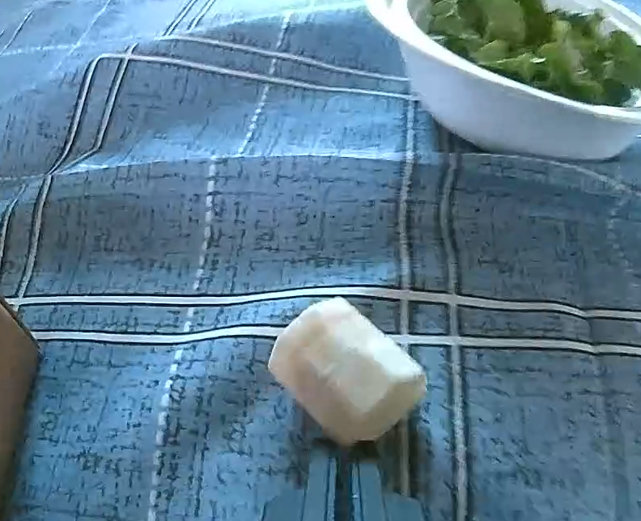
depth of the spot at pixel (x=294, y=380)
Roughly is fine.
121 mm
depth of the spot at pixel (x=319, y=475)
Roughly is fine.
104 mm
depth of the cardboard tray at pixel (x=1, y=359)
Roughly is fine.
120 mm
